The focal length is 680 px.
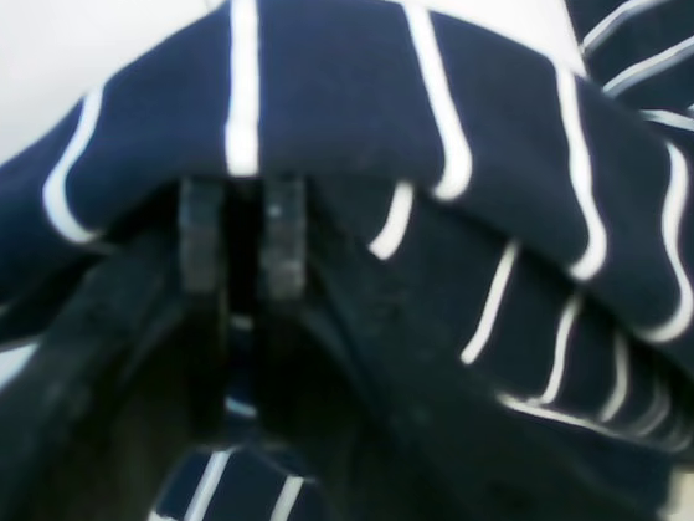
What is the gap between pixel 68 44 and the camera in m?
0.28

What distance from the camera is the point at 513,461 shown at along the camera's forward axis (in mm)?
64

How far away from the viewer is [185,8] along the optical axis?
289mm

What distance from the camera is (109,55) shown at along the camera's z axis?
0.28m

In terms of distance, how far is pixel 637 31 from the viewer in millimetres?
323

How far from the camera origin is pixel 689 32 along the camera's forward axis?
1.071 ft

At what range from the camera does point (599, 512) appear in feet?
0.20
